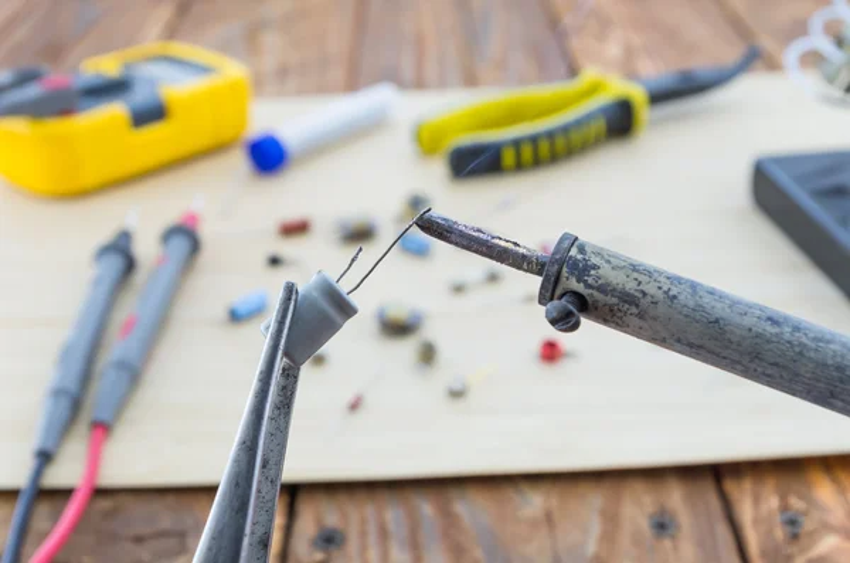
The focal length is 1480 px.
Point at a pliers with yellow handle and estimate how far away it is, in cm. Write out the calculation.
Pixel: (558, 118)
Edge pixels: (422, 152), (757, 58)
Size in pixels = sqrt((757 - 422)**2 + (152 - 58)**2) = 348 px
Physical size ~ 15.5 cm
Distance from the camera = focal length * physical size / size in pixels = 1480 * 15.5 / 348 = 65.9 cm
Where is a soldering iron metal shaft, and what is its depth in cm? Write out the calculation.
Pixel: (482, 243)
Edge pixels: (417, 219), (544, 267)
Size in pixels = sqrt((544 - 417)**2 + (267 - 219)**2) = 136 px
Physical size ~ 3.2 cm
Distance from the camera = focal length * physical size / size in pixels = 1480 * 3.2 / 136 = 34.8 cm
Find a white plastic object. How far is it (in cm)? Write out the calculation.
Pixel: (339, 119)
Edge pixels: (284, 145), (397, 92)
Size in pixels = sqrt((397 - 284)**2 + (145 - 92)**2) = 125 px
Physical size ~ 5.8 cm
Distance from the camera = focal length * physical size / size in pixels = 1480 * 5.8 / 125 = 68.7 cm
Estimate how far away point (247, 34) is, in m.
0.85
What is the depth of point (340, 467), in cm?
47.4
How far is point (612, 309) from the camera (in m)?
0.35
